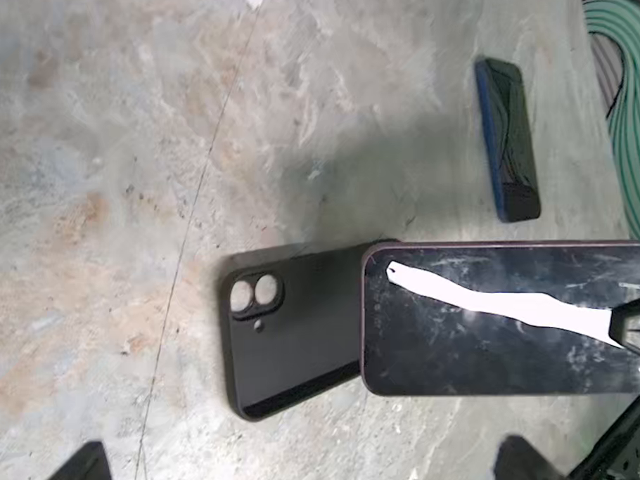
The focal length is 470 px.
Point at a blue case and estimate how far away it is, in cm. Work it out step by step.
Position in the image: (510, 150)
Edges: (495, 58), (520, 221)
Size in the image = √((520 - 495)² + (221 - 58)²) = 165 px
Physical size ≈ 14.7 cm
Distance = focal length × physical size / size in the image = 470 × 14.7 / 165 = 41.9 cm
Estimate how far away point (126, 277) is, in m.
0.224
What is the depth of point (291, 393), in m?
0.269
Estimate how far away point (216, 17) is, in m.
0.277
